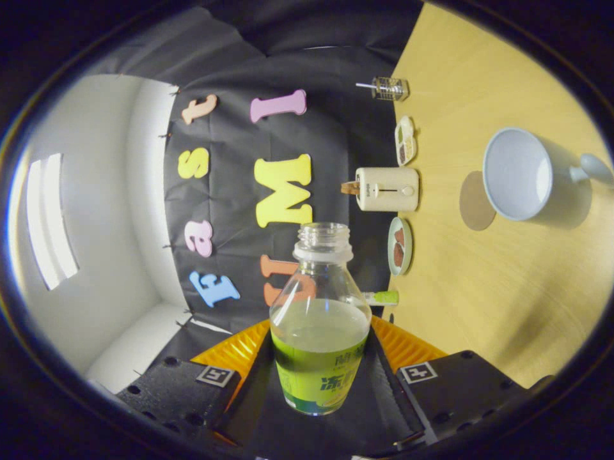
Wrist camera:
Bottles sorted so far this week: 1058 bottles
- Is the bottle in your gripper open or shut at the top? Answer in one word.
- Open
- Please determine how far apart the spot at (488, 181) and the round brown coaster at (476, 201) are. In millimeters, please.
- 197 millimetres
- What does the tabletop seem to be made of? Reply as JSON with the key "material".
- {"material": "wood"}
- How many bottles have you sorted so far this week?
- 1058 bottles
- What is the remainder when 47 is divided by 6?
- The remainder is 5
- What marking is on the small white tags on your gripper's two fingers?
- Black square marker patterns
